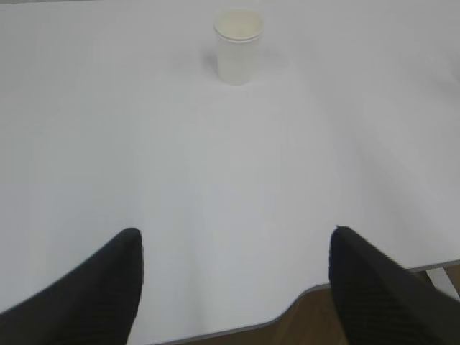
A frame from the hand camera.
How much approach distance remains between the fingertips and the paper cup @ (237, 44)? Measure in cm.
40

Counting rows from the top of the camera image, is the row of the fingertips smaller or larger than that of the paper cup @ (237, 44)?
Larger

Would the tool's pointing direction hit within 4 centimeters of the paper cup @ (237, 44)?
No

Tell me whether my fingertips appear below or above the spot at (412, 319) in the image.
Above

